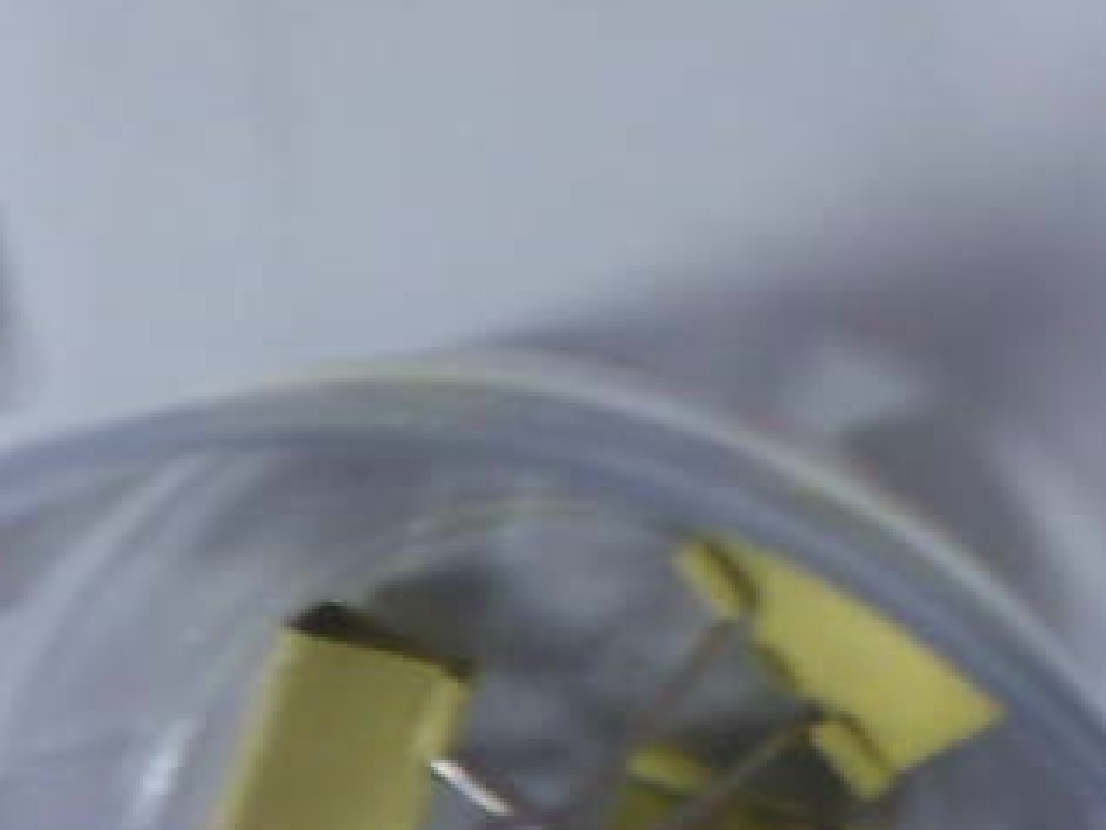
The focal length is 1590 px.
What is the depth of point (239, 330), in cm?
14.0
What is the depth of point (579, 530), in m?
0.14
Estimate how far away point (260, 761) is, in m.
0.13
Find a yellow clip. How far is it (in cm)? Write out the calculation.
Position in the image: (323, 803)
Opposite edges: (237, 756), (421, 823)
Span in the image = sqrt((421 - 237)**2 + (823 - 756)**2) = 196 px
Actual span ~ 1.6 cm
Depth = focal length * actual span / span in the image = 1590 * 1.6 / 196 = 13.0 cm
